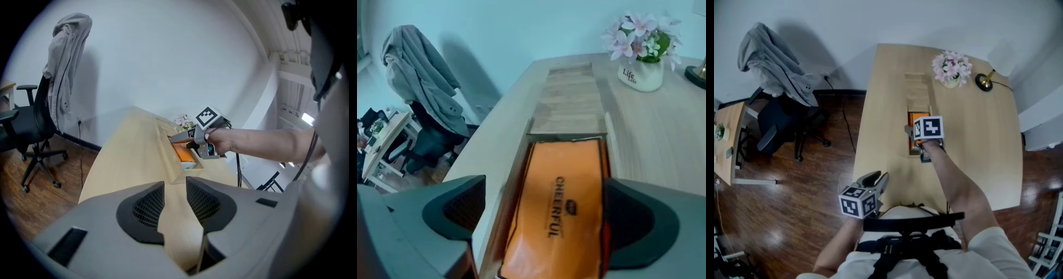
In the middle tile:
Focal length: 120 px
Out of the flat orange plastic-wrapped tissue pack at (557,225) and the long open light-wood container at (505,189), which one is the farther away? I'd go with the long open light-wood container.
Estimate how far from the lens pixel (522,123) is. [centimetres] Looks like 29.4 centimetres.
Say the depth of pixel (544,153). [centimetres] Roughly 13.8 centimetres from the viewpoint.
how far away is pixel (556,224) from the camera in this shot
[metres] Somewhere near 0.091 metres.
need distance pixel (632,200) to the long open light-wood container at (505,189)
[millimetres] Best guess: 111 millimetres.
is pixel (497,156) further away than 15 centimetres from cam Yes
